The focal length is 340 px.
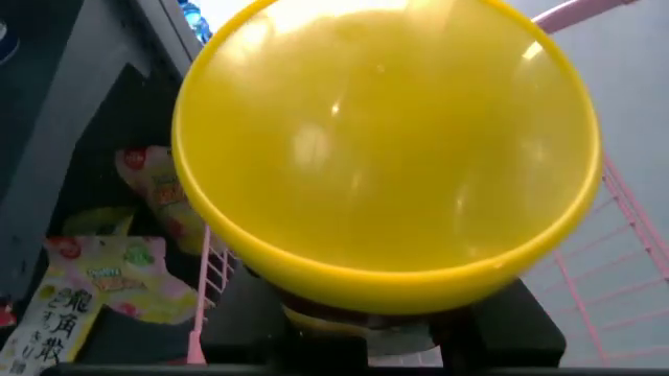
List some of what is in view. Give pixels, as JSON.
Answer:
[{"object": "yellow lid", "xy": [387, 146]}]

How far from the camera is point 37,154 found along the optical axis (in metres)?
0.231

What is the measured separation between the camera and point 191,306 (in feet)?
1.737

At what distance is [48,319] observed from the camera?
0.554 m

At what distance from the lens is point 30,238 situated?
222 millimetres

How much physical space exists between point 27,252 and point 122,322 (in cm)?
41.9

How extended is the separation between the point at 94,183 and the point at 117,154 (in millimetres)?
129

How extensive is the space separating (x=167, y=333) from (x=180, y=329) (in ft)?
0.066

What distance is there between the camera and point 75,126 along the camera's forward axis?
27.0 centimetres

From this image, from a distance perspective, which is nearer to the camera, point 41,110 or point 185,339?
point 41,110

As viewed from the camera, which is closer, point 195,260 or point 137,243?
point 137,243

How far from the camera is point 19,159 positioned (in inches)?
8.59

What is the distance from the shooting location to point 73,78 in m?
0.266

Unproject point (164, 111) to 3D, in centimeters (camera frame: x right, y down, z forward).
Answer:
(-23.1, -10.1, 47.8)

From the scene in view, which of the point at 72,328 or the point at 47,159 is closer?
the point at 47,159

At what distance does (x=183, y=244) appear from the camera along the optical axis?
0.601 metres

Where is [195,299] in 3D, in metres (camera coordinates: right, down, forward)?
(-0.205, 0.170, 0.520)

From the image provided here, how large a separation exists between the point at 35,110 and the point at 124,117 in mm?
263
